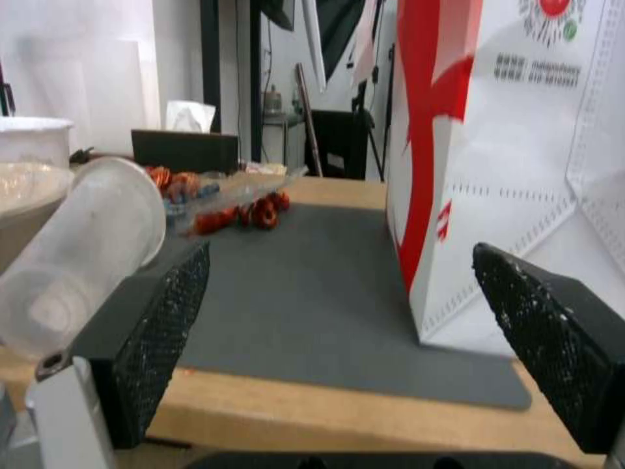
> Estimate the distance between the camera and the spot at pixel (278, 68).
266 centimeters.
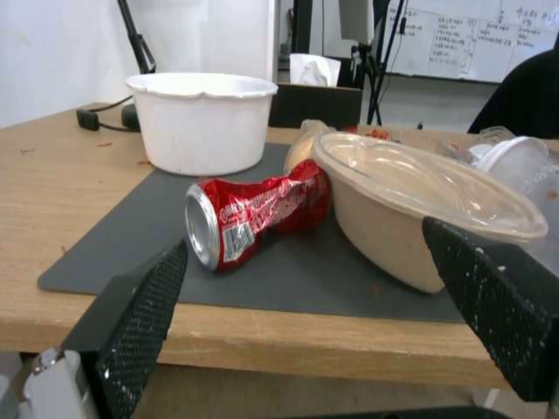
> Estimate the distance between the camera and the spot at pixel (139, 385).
8 centimeters.
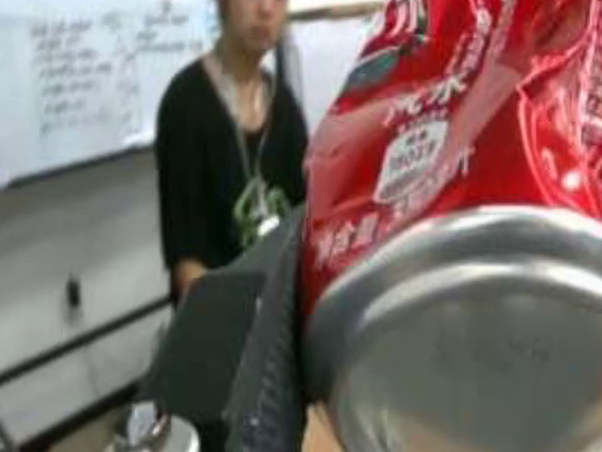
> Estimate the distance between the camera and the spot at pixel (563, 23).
11 centimeters.
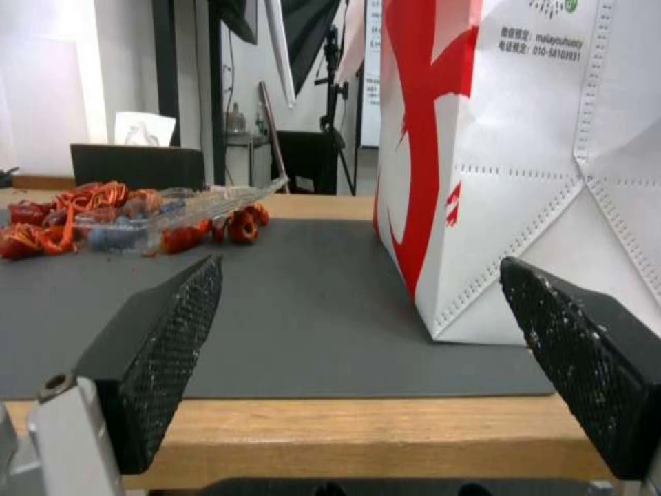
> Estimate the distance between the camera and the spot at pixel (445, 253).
24 centimeters.
